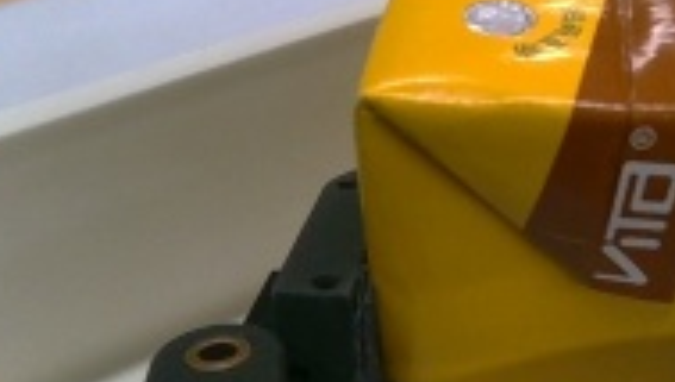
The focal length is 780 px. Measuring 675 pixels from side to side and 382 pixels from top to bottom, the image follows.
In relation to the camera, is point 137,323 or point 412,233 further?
point 137,323

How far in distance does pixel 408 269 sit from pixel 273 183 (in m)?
0.085

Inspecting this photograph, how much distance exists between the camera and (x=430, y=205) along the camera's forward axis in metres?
0.069

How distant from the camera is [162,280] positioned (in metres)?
0.167

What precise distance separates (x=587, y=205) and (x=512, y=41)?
16mm

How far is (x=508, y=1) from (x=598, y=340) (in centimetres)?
3.5

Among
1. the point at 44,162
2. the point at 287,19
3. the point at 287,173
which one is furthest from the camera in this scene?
the point at 287,19

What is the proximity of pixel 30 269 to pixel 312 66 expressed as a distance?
6.1 centimetres

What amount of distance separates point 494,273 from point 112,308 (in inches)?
4.42

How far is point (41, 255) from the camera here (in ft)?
0.471

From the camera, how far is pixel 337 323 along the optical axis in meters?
0.078

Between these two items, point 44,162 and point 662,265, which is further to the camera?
point 44,162

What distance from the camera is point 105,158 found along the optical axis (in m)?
0.132

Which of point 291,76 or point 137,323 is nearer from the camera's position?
point 291,76

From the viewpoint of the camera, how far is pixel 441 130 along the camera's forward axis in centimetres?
6.3

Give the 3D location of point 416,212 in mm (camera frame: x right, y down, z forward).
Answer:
(7, 2, 70)

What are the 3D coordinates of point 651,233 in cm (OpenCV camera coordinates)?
(2.8, 0.4, 6.6)

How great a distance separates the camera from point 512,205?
2.63 inches

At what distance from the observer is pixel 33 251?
142mm

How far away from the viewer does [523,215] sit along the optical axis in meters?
0.067

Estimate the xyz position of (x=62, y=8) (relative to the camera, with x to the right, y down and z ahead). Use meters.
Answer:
(-0.077, -0.052, 0.242)

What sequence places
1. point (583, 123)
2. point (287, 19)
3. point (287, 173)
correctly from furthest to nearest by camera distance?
point (287, 19) > point (287, 173) > point (583, 123)
